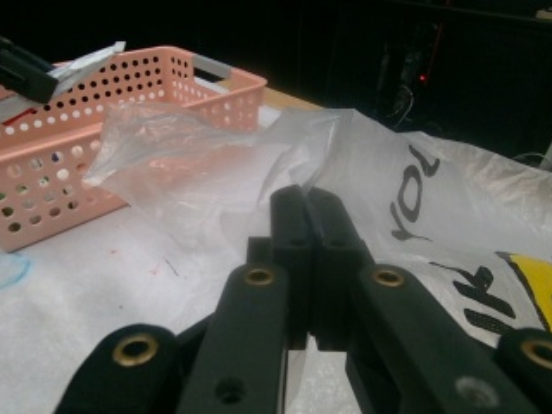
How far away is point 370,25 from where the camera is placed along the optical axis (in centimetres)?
146.7

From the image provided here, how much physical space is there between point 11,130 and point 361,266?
483 millimetres

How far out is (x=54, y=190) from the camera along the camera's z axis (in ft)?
0.96

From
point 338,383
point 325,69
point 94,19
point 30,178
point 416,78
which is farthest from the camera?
point 416,78

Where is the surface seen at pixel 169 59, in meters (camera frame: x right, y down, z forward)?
(-0.144, -0.201, 0.506)

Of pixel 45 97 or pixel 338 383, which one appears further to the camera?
pixel 45 97

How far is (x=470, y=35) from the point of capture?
62.89 inches

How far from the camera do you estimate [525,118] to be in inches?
58.08

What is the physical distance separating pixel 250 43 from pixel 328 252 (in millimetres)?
1565

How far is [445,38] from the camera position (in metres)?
1.70

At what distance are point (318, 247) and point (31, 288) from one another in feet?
0.87

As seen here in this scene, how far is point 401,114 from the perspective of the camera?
6.198ft

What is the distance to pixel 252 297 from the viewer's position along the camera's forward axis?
0.07 metres

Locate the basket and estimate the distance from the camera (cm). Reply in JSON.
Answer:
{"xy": [37, 173], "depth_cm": 27.6}

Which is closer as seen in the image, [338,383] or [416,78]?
[338,383]

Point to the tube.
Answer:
(92, 57)

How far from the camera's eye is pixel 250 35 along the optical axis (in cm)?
147.3

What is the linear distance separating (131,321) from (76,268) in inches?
2.92

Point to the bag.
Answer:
[442, 214]

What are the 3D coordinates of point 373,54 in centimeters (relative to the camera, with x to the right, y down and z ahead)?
(40.8, -64.1, 157.3)
